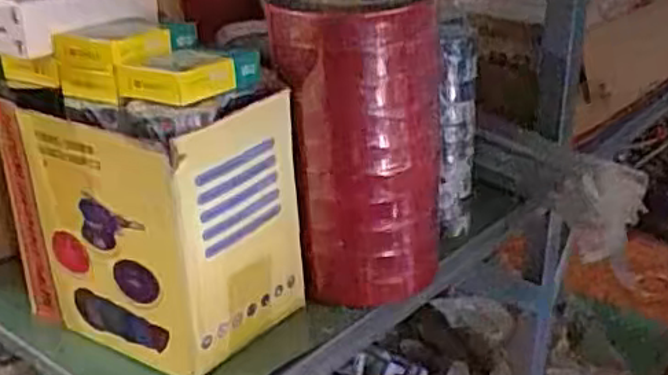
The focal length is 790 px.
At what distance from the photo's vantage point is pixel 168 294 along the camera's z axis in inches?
20.02

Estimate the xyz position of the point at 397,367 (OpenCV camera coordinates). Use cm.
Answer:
(9.4, 26.3, 113.4)

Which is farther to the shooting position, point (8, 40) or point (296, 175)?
point (296, 175)

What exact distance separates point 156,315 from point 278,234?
0.102m

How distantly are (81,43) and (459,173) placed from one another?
1.038 feet

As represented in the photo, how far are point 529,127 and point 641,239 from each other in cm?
133.0

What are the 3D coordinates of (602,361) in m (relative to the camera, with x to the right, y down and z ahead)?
(0.428, 0.278, 1.220)

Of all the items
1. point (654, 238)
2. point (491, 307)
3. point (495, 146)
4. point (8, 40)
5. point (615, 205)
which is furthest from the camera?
point (654, 238)

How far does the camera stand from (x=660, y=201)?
183.1 centimetres

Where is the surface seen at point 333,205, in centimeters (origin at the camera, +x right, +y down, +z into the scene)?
(0.0, 1.4, 58.3)

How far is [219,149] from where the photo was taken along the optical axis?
0.484m

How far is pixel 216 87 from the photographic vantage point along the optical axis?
0.497 meters

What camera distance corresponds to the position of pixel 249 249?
21.26 inches

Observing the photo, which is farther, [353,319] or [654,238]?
[654,238]

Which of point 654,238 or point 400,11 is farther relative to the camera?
point 654,238

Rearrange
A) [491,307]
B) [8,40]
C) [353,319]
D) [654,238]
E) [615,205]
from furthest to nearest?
1. [654,238]
2. [491,307]
3. [615,205]
4. [353,319]
5. [8,40]

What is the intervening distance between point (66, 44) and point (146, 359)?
214mm

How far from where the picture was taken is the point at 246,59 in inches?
20.88

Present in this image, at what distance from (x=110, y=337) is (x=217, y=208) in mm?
136

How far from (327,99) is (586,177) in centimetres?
27.2

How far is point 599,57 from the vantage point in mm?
791

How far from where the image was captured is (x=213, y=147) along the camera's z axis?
1.568 feet

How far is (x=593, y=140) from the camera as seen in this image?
0.880 meters
